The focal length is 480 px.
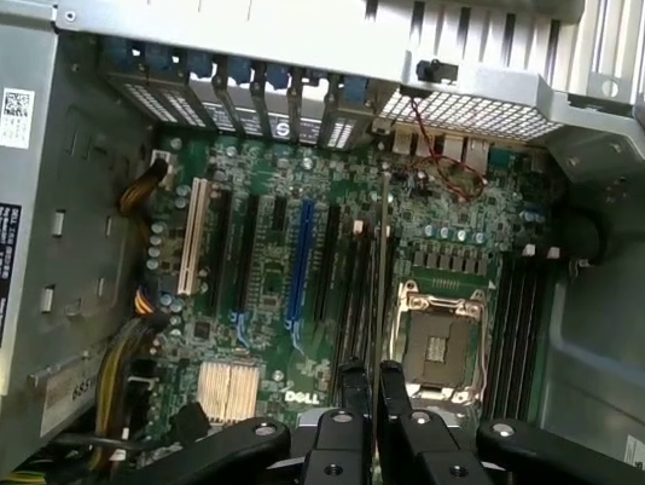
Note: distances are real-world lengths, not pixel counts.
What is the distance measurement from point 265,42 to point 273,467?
0.590ft

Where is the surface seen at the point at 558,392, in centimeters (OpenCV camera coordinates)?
(18.2, 11.5, 35.9)

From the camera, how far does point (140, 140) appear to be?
0.338 m

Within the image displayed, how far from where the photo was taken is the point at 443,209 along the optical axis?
0.375m

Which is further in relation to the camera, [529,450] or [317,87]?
[317,87]

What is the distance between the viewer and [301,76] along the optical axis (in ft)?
0.834

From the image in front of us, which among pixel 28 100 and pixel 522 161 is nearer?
pixel 28 100

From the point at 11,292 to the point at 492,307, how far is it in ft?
1.053

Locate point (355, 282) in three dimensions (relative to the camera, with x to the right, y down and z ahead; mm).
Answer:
(26, 31, 368)

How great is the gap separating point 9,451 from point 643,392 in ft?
1.111

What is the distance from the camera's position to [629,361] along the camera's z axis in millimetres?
287

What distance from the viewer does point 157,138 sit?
14.21 inches

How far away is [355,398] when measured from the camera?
131 mm

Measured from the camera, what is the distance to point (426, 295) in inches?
14.59

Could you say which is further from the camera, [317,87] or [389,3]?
[389,3]

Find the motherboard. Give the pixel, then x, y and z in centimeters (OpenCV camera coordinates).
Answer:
[261, 180], at (-4.7, -4.7, 36.6)

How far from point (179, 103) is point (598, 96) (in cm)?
23.8

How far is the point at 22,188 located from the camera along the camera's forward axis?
0.212 metres
